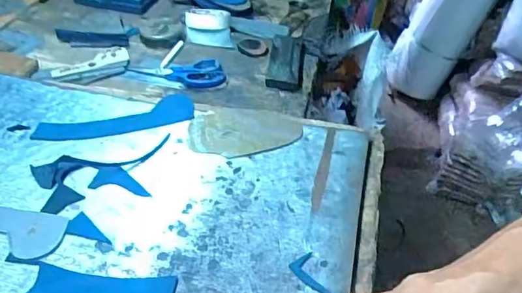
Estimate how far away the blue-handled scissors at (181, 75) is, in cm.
73.6
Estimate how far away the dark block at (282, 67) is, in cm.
79.0
